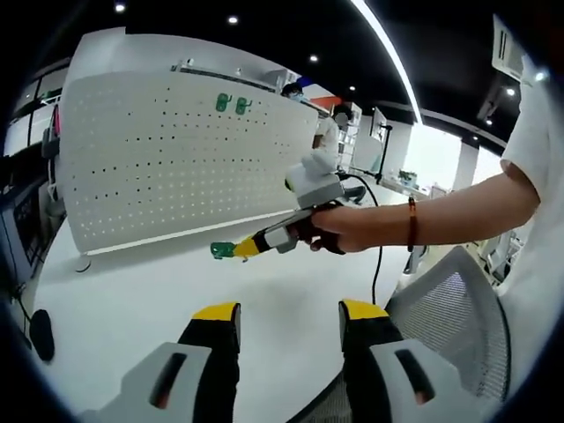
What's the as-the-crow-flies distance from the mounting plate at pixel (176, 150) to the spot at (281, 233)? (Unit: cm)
~28.5 centimeters
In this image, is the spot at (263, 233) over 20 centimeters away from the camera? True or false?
true
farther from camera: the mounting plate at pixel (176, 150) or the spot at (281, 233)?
the mounting plate at pixel (176, 150)
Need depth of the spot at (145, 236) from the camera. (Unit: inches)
~13.1 inches
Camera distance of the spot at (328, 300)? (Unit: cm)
~30.2 centimeters
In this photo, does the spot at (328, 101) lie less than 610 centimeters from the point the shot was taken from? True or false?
true
